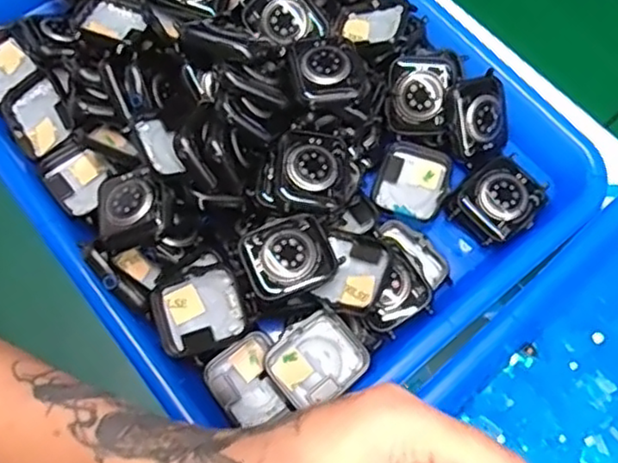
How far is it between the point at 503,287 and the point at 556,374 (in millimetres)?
50

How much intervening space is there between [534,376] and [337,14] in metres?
0.220

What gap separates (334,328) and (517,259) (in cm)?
9.6

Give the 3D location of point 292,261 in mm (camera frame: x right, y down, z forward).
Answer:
(-7, 14, 306)

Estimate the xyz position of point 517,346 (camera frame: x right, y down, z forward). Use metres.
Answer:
(0.102, 0.056, 0.319)

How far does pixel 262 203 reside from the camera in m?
0.325

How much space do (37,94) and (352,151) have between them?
0.571 feet

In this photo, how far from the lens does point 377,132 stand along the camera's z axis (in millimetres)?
359

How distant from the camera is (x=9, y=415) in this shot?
0.256 metres

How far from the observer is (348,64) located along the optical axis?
0.328 m

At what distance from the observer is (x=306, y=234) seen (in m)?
0.311

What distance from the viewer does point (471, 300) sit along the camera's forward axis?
312mm

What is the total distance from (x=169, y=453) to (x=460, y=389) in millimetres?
139

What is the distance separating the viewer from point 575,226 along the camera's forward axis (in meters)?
0.324

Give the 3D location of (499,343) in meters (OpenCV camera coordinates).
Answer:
(0.090, 0.053, 0.308)

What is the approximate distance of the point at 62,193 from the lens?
1.145 feet

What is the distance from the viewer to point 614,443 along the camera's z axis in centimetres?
30.6
